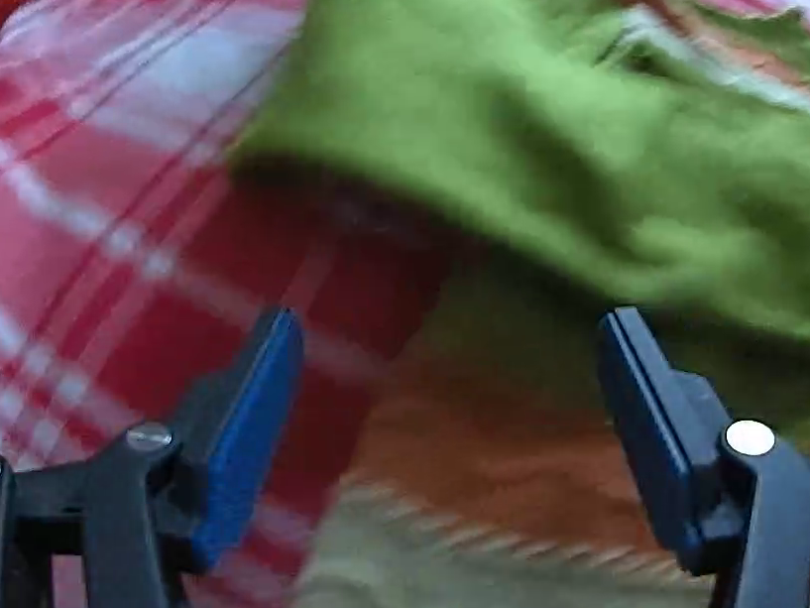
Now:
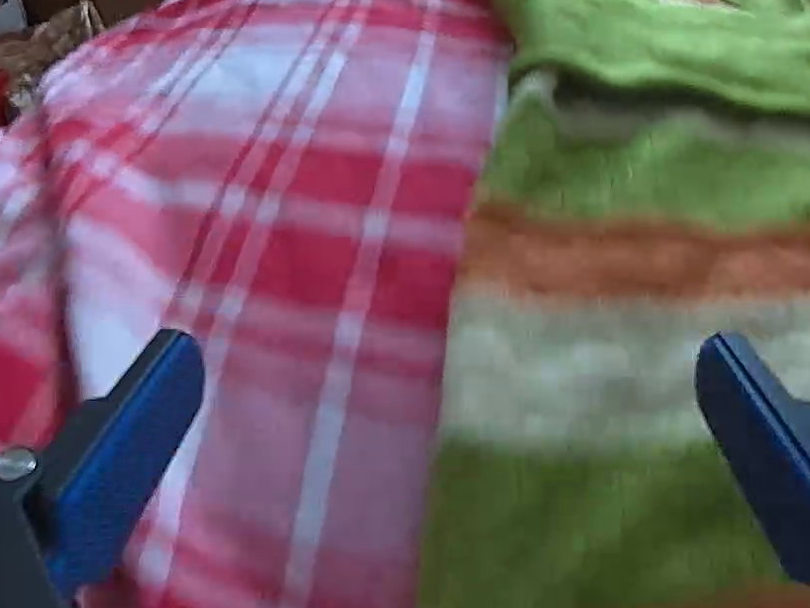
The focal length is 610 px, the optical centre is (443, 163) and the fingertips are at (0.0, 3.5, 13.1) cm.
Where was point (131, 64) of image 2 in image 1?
[99, 23]
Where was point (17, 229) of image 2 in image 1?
out of view
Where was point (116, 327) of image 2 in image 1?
out of view
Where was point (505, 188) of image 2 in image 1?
[459, 326]
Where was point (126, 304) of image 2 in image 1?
out of view
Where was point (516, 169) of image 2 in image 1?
[481, 299]
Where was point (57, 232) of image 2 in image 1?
out of view
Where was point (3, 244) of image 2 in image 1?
out of view
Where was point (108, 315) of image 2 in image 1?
out of view
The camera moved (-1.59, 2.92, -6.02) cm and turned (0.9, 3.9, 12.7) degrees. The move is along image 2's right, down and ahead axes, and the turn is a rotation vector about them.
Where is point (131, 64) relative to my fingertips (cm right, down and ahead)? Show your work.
Same point in image 1: (99, 23)
Lens distortion: too large to triangulate
Depth ~ 27.8 cm
Right of the camera ~ -15.8 cm
Down from the camera ~ -5.0 cm
From the fingertips = (right, down, depth) - fingertips = (-15.8, -5.0, 27.8) - (0.0, 3.5, 13.1) = (-15.8, -8.5, 14.7) cm
Between the fingers? no
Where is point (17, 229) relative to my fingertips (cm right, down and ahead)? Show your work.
Same point in image 1: out of view, so can't triangulate
Depth ~ 17.1 cm
Right of the camera ~ -14.6 cm
Down from the camera ~ 2.3 cm
From the fingertips = (right, down, depth) - fingertips = (-14.6, 2.3, 17.1) - (0.0, 3.5, 13.1) = (-14.6, -1.2, 4.0) cm
Between the fingers? no
